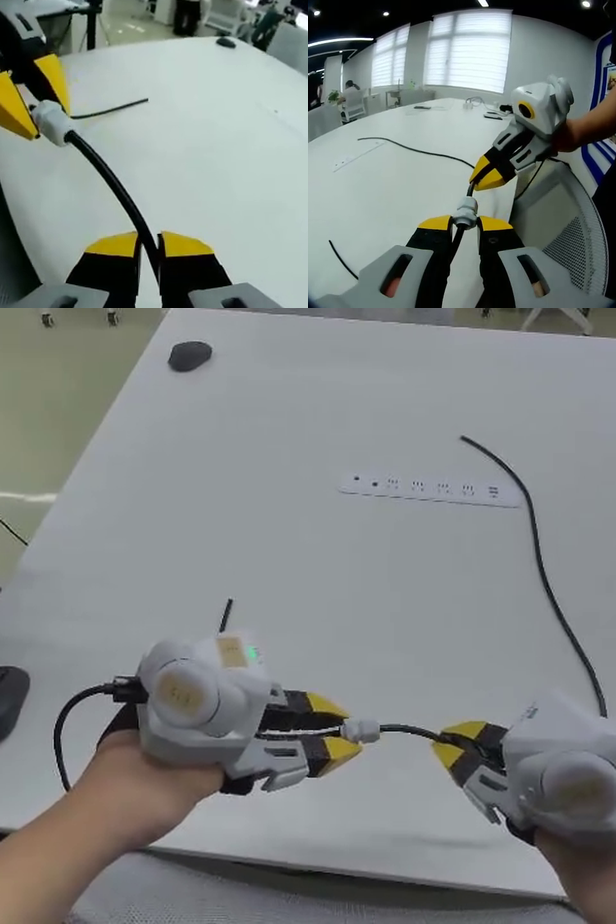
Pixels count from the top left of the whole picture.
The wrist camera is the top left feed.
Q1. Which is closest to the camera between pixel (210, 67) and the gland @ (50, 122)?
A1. the gland @ (50, 122)

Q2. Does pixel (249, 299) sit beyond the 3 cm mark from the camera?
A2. yes

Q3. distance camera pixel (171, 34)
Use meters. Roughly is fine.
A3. approximately 3.38 m

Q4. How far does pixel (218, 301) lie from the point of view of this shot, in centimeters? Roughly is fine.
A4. approximately 5 cm

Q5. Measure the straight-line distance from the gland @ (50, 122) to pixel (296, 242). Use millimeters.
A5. approximately 342 mm

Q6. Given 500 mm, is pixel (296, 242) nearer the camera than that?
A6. yes

